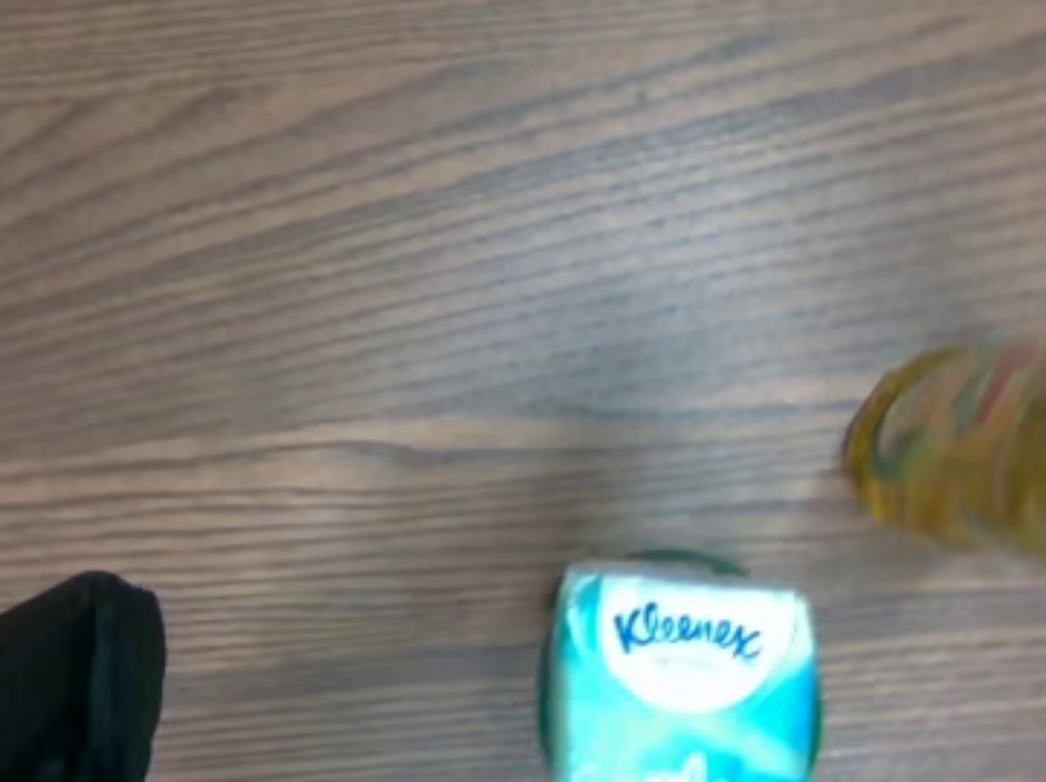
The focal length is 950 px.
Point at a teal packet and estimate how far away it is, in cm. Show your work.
Location: (676, 702)
Edges: (543, 689), (815, 689)
Size in pixels = 815 - 543 = 272 px
Actual size ≈ 5.5 cm
Depth = focal length * actual size / size in pixels = 950 * 5.5 / 272 = 19.2 cm
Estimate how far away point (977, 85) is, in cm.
32.5
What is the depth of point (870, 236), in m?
0.32
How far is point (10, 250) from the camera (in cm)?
31.2
